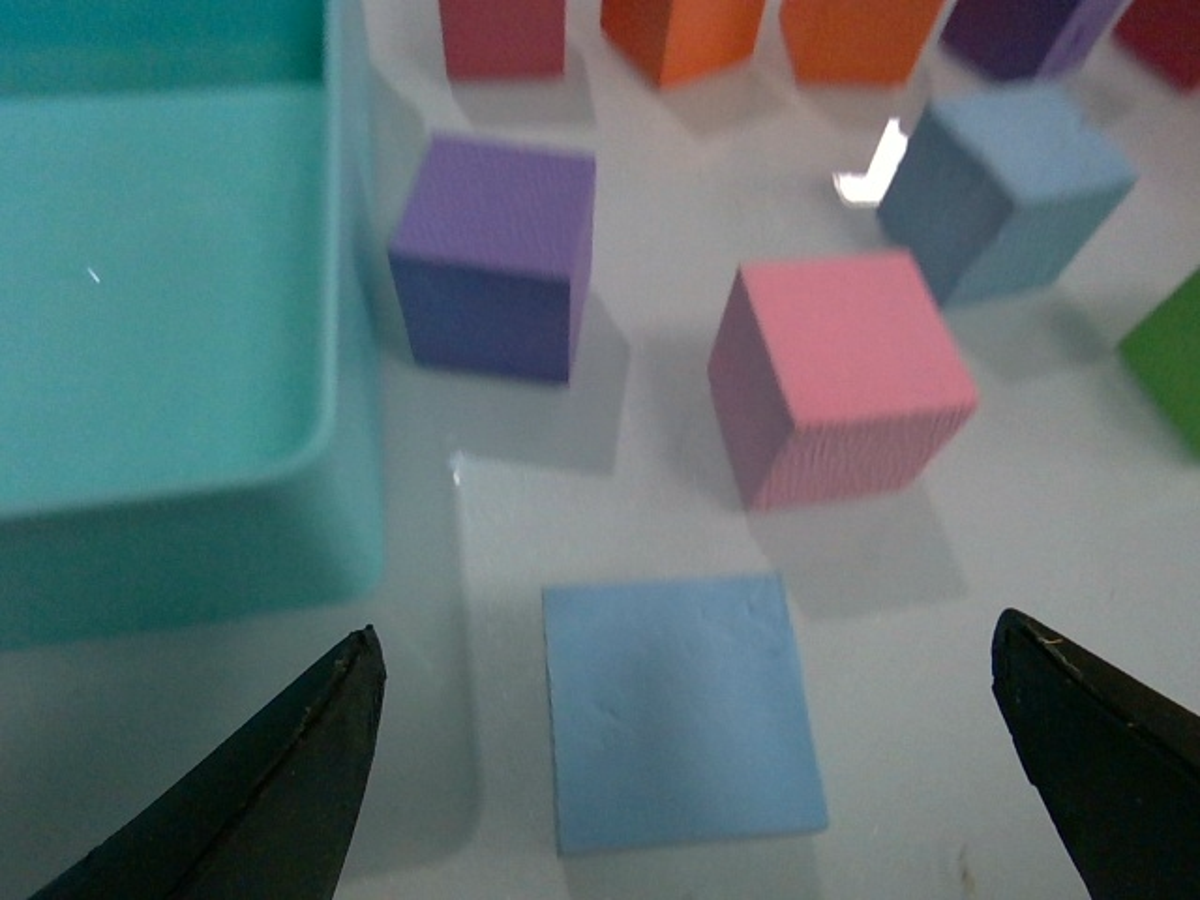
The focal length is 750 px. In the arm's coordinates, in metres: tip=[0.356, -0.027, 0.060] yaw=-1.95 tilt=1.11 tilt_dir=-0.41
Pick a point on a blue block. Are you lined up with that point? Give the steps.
Blue block: at (677, 689)
Going straight down, the gripper lands at: (605, 751)
Gap right in the picture ≈ 0.017 m
Gap up in the picture ≈ 0.014 m
Picture right, in the arm's axes = (cos(yaw), sin(yaw)) = (cos(-1.95), sin(-1.95)) = (-0.370, -0.929)
Picture up, in the arm's axes = (-sin(yaw), cos(yaw)) = (0.929, -0.370)
Move = gap right × picture right + gap up × picture up = 0.017 × (-0.370, -0.929) + 0.014 × (0.929, -0.370) = (0.007, -0.021) m
Goal = tip + move = (0.356, -0.027) + (0.007, -0.021) = (0.363, -0.048) m
Length of the move = √(0.007² + (-0.021)²) = 0.022 m
Lined up (within 0.02 m)? 0.022 ≥ 0.02, so no
